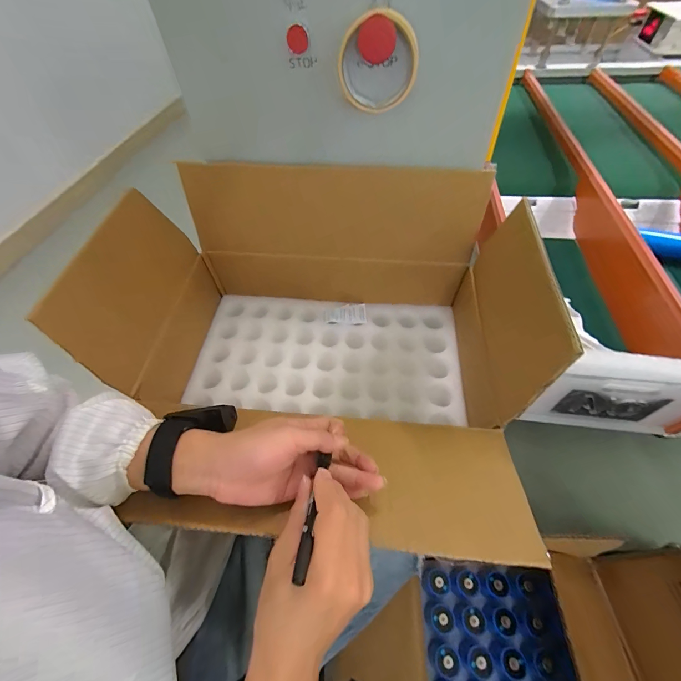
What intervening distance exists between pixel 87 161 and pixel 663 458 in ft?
5.382

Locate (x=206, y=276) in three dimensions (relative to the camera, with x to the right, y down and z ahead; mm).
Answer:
(-260, -124, 626)

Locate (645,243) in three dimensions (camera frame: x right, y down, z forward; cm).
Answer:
(52.5, -16.8, 55.8)

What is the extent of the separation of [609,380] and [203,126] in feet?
1.658

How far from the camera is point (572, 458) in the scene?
4.313 feet

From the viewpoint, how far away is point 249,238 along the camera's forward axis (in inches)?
22.18

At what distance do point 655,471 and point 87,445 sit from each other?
153.8 cm

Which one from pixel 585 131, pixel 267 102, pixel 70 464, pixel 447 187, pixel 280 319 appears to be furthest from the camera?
pixel 585 131

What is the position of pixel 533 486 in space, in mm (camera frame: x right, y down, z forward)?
(823, 620, 1381)

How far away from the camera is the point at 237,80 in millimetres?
289

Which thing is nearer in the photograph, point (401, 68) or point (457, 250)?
point (401, 68)

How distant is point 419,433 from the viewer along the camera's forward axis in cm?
38.3

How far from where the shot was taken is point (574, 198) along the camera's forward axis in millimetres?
616

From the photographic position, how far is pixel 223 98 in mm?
312

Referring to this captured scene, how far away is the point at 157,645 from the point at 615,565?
0.692 meters

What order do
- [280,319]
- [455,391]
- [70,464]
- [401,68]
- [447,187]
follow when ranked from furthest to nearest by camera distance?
[280,319] > [455,391] > [447,187] > [401,68] > [70,464]

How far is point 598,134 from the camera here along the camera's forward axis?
2.482 ft

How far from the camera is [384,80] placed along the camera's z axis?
39.9 cm

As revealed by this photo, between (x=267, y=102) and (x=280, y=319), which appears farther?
(x=280, y=319)

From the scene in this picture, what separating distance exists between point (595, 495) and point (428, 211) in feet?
4.349

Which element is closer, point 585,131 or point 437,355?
point 437,355

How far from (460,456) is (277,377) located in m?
0.324

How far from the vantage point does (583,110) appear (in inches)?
30.85
